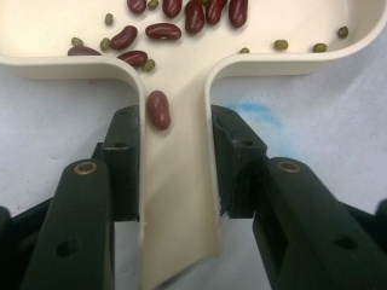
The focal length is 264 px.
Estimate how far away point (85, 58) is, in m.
0.088
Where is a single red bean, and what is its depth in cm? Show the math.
Location: (158, 109)
Edges: (158, 91), (158, 128)
Size in pixels = 128 - 91 = 37 px
Physical size ≈ 1.4 cm
Depth = focal length · physical size / size in pixels = 264 · 1.4 / 37 = 10.0 cm
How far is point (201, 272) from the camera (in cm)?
10.3
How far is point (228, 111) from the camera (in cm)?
9.0
